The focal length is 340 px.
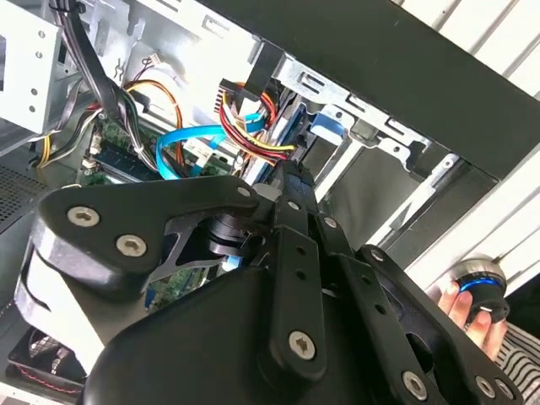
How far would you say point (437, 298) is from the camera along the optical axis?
0.420 metres

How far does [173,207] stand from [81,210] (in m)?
0.022

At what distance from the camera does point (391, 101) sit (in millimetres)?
146

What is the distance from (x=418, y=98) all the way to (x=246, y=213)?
0.093 metres

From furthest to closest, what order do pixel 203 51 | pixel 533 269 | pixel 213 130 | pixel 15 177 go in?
pixel 533 269, pixel 15 177, pixel 203 51, pixel 213 130

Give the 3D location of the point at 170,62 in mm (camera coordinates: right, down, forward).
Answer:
(-92, -130, 313)

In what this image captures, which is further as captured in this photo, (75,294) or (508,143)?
(508,143)

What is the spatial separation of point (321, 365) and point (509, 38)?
34.4cm

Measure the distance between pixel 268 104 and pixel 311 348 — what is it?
7.38 inches

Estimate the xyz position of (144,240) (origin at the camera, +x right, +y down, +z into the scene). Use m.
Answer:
(-0.027, 0.009, 0.074)

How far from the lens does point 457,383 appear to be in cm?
8.0

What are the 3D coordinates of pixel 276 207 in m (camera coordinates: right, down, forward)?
(0.003, 0.002, 0.121)

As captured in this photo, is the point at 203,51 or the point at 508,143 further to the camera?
the point at 203,51

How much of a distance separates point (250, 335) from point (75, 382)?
35.9cm

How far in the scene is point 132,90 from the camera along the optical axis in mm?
328

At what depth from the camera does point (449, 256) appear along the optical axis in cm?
40.8

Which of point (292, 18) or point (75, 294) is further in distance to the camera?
point (292, 18)

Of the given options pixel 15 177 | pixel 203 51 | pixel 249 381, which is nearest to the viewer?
pixel 249 381

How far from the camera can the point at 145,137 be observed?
280mm

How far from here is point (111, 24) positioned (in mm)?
245

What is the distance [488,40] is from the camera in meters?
0.287

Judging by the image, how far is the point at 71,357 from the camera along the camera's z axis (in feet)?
1.163
